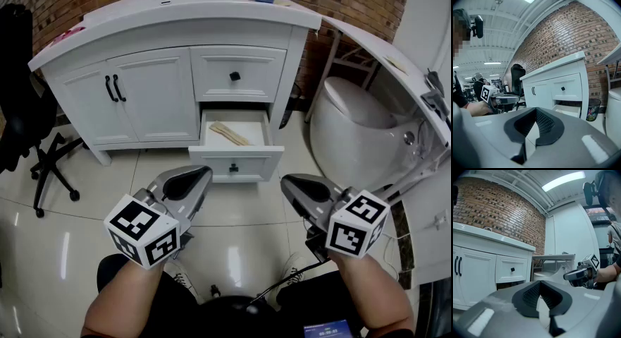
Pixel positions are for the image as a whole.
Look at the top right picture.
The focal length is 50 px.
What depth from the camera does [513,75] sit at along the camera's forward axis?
1.018 m

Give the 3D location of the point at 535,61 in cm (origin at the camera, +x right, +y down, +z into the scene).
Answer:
(-3.7, -59.2, 125.1)

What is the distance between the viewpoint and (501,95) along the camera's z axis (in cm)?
22.0

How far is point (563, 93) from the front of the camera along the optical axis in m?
0.418

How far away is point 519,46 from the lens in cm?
185.1

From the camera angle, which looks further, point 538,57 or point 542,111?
point 538,57

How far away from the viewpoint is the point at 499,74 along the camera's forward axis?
397.0 cm

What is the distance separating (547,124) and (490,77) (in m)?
5.657

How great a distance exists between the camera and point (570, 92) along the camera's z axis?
0.371m

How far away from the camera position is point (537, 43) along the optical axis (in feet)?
3.542

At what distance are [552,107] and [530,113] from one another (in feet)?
1.759

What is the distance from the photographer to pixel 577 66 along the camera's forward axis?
29.9cm

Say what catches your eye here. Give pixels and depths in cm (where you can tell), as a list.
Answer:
- mesh waste bin (594, 110)
- open drawer (569, 110): 41.0 cm

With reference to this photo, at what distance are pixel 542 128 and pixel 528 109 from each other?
0.044 metres

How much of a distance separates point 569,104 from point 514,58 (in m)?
3.023

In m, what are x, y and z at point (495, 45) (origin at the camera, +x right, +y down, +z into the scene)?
(-2.101, -1.965, 1.677)

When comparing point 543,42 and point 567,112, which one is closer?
point 567,112

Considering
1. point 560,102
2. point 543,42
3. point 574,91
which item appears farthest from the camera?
point 543,42
